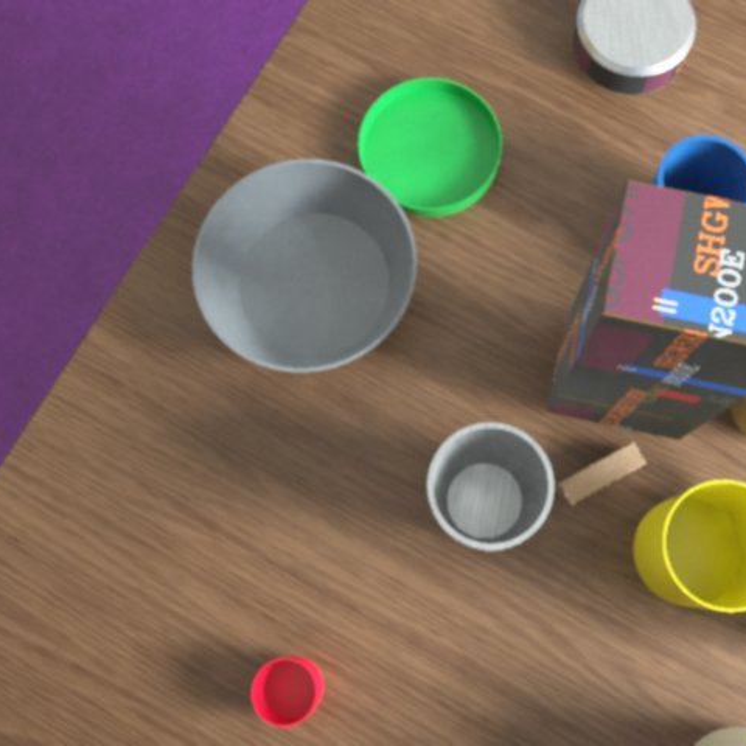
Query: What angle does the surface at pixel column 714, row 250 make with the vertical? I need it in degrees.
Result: Around 90 deg
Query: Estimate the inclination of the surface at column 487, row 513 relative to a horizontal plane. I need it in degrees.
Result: Around 0 deg
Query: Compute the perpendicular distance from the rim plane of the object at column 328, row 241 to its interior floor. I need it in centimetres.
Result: Around 4.3 centimetres
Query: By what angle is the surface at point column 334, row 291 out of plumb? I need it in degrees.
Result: Around 90 deg
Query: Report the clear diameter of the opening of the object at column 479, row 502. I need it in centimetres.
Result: Around 6.6 centimetres
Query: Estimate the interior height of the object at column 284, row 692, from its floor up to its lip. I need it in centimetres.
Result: Around 2.9 centimetres
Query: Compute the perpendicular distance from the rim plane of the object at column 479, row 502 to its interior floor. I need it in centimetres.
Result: Around 9.7 centimetres
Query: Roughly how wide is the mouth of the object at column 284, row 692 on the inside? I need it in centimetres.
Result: Around 3.8 centimetres
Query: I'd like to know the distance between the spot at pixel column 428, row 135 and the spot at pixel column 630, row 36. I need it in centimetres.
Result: Around 16.0 centimetres
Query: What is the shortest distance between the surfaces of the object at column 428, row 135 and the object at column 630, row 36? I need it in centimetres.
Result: Around 7.8 centimetres
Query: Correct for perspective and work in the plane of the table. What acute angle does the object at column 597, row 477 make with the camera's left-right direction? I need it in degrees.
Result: Around 28 deg
